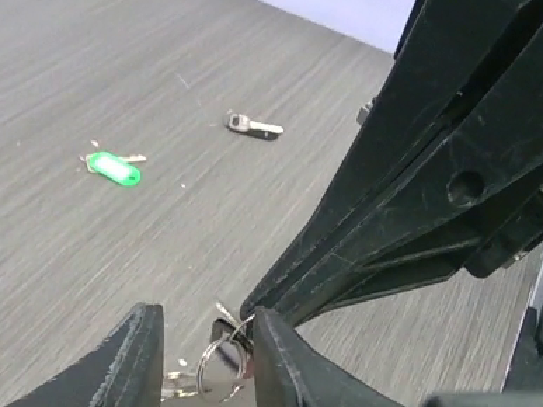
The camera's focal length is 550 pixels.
(1) In this picture, how far from the camera is point [399, 150]? Spell it out.
Solution: fifteen centimetres
(2) What depth does the camera see point [139, 52] at? Spell it out.
Solution: sixty-one centimetres
(3) how far is point [139, 52] from point [399, 150] in real life
Spell it out.
Solution: fifty-one centimetres
(4) Between point [107, 365] and point [319, 338], which is nearer the lens?
Solution: point [107, 365]
(5) ok so point [216, 34] and point [501, 222], which one is further away from the camera in this shot
Solution: point [216, 34]
(6) Quick one: depth of point [347, 69]? Spell it out.
Solution: sixty-seven centimetres
(7) Estimate how far point [107, 365] lies from point [501, 222] in the physical scene. Spell it out.
Solution: twelve centimetres
